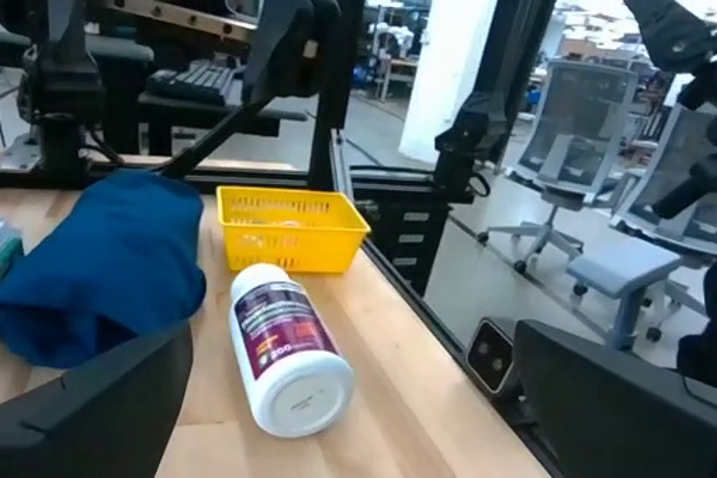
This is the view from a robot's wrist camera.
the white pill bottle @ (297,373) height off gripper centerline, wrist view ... down by 95 millimeters
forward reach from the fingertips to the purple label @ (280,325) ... 157 millimeters
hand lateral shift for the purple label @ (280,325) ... left by 32 millimeters
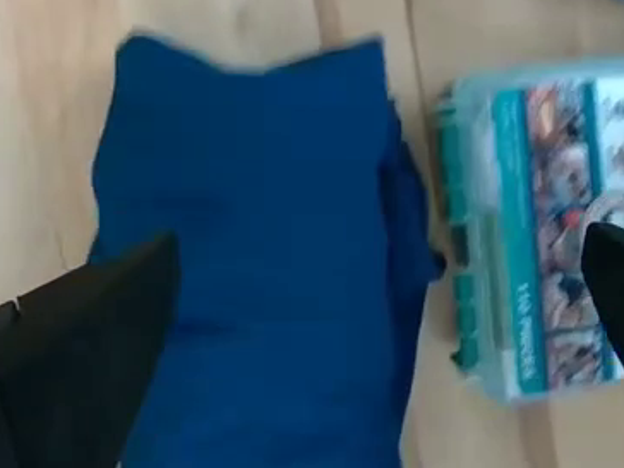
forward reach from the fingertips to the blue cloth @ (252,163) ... 84 millimeters
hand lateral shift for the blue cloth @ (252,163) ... left by 42 millimeters
